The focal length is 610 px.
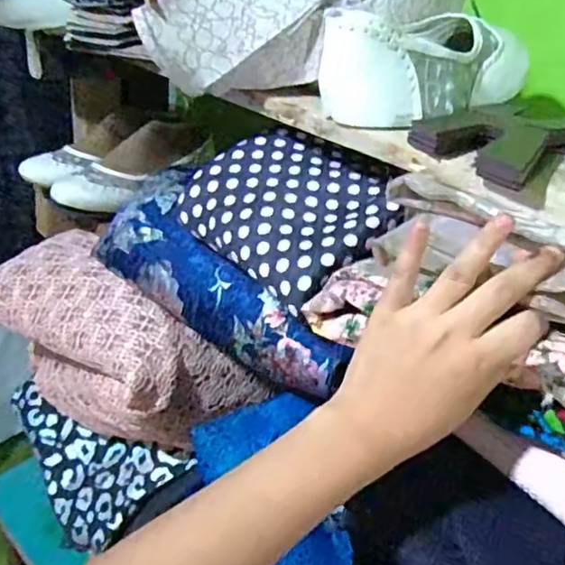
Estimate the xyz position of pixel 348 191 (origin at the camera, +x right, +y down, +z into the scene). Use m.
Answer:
(0.055, -0.075, 0.496)

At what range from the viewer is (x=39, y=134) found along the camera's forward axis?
2.806 feet

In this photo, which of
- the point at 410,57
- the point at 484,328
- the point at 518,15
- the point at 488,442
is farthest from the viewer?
the point at 518,15

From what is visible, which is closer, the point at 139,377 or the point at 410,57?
the point at 410,57

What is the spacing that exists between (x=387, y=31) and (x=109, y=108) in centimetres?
48.9

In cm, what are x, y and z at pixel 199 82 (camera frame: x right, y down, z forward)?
(-6.5, -16.0, 48.2)

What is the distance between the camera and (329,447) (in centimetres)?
32.4

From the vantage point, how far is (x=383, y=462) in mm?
326

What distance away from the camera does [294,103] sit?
489 mm

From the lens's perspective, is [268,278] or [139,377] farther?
[139,377]

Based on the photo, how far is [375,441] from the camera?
324mm

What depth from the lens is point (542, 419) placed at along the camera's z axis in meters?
0.341

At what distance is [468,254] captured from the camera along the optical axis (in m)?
0.325

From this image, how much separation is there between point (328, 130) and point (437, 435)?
0.818 ft

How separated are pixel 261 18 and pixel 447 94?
0.157 metres

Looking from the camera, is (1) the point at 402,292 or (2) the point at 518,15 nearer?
(1) the point at 402,292

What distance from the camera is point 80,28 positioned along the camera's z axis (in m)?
0.601

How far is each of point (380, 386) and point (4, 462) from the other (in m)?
0.952

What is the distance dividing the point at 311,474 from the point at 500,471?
0.128 meters

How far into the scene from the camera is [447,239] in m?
0.381

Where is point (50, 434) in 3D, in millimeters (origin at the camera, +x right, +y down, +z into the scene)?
(-264, 173, 731)

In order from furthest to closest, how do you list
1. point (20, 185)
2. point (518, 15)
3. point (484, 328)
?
1. point (20, 185)
2. point (518, 15)
3. point (484, 328)

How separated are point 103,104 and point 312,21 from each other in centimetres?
41.8
